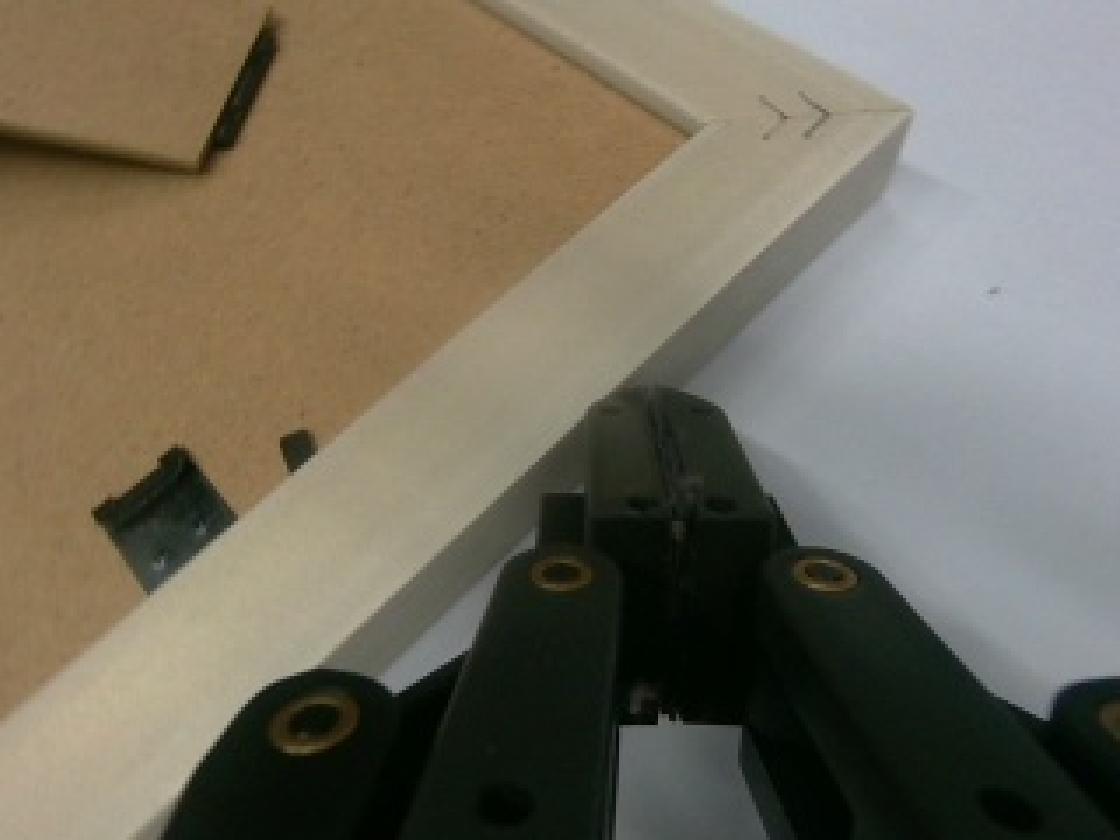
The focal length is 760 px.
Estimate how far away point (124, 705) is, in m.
0.09
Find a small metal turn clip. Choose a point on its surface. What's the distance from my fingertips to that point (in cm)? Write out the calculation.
Where the fingertips would meet: pixel (632, 463), depth ≈ 11.2 cm
Small metal turn clip: pixel (162, 516), depth ≈ 11.2 cm
Ahead = object depth - fingertip depth = 11.2 - 11.2 = 0.0 cm
Right of the fingertips ≈ -6.9 cm
Down from the fingertips ≈ 0.8 cm
Distance = √(ahead² + right² + down²) = √(0.0² + (-6.9)² + 0.8²) = 6.9 cm
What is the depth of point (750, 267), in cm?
10.7
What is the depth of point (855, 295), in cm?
12.8
